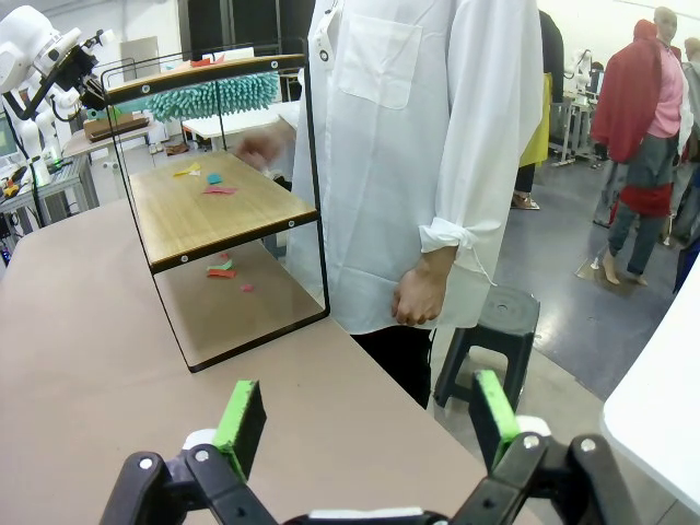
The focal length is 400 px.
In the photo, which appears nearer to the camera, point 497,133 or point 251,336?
point 497,133

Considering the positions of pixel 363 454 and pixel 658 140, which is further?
pixel 658 140

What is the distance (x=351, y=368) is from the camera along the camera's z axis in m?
0.477

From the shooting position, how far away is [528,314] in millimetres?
1220

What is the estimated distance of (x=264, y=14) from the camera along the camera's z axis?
6229 mm

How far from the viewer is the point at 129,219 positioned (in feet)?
2.904

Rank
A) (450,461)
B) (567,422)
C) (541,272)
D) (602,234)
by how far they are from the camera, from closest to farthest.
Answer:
1. (450,461)
2. (567,422)
3. (541,272)
4. (602,234)

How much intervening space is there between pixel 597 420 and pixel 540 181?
271.7 cm

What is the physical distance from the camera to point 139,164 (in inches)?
163.09

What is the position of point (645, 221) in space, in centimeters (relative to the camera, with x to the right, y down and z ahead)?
(163.2, -28.4, 173.4)

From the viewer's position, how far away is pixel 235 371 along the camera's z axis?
47.3cm

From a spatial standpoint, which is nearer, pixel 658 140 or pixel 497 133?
pixel 497 133

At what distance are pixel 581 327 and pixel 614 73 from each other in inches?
52.06

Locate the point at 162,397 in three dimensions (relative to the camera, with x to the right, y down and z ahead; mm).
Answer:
(-232, 154, 432)

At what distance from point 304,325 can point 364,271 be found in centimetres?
14.3

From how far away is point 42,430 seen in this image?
36.5 cm

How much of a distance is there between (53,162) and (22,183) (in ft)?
1.135

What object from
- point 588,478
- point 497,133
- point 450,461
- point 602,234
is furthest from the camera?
point 602,234

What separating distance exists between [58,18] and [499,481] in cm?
701.2

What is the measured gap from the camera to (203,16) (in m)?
5.599

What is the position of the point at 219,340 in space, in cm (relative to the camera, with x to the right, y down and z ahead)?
(-18.2, 9.4, 52.0)

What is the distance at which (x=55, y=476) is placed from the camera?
1.034ft

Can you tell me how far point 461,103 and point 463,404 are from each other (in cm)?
115.9
